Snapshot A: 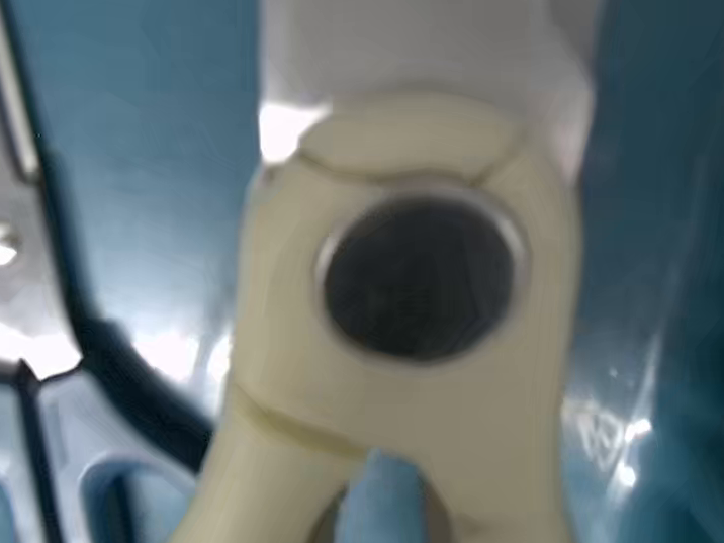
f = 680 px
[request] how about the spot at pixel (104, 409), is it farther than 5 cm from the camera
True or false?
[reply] true
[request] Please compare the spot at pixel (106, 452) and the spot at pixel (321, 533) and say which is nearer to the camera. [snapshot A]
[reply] the spot at pixel (321, 533)
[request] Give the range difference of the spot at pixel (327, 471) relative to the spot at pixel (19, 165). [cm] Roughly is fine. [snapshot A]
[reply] about -3 cm
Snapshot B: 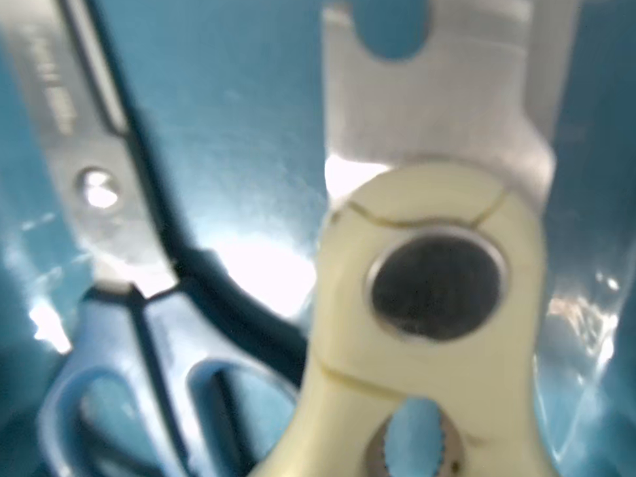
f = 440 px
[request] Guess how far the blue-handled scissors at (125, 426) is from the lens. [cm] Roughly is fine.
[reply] about 12 cm
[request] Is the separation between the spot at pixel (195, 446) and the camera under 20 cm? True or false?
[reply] true
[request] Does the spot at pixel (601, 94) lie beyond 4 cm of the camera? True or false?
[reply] true
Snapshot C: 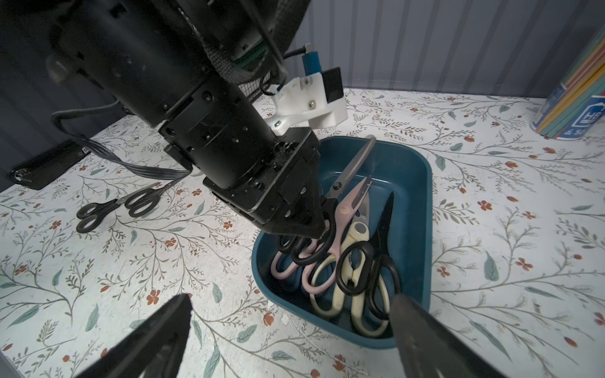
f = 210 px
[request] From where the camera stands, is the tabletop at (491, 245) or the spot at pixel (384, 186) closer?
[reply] the tabletop at (491, 245)
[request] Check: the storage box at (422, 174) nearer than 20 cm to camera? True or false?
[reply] false
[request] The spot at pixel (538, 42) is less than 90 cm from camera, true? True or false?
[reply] true
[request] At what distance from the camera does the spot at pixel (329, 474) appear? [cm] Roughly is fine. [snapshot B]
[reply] about 8 cm
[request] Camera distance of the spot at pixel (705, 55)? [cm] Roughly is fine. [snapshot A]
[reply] about 10 cm
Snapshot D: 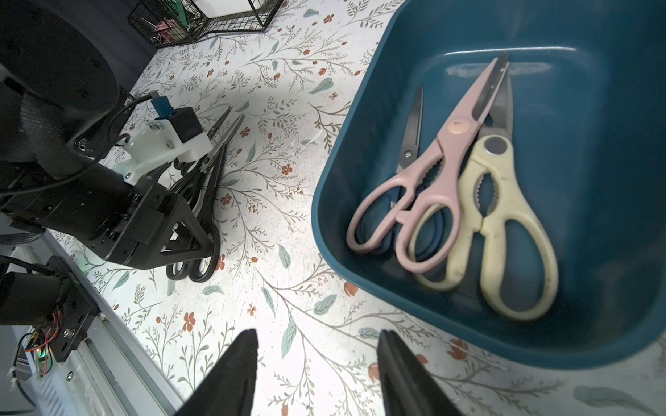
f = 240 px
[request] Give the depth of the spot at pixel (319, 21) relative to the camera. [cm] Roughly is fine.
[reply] about 36 cm
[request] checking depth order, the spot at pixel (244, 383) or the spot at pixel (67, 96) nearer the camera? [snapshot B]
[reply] the spot at pixel (67, 96)
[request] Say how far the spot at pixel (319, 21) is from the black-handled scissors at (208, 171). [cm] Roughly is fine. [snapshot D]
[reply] about 27 cm
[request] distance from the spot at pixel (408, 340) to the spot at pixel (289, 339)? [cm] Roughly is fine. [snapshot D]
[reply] about 10 cm
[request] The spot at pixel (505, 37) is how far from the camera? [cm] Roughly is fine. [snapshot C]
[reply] about 43 cm
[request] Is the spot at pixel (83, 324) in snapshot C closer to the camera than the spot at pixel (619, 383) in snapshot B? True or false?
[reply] false
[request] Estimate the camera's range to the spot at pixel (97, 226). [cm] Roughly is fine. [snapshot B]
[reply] about 10 cm
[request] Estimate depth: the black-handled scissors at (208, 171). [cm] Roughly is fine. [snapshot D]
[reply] about 32 cm
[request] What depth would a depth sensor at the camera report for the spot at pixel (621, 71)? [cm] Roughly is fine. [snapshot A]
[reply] about 10 cm
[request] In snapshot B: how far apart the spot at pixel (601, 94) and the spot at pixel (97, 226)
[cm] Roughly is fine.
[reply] about 10 cm
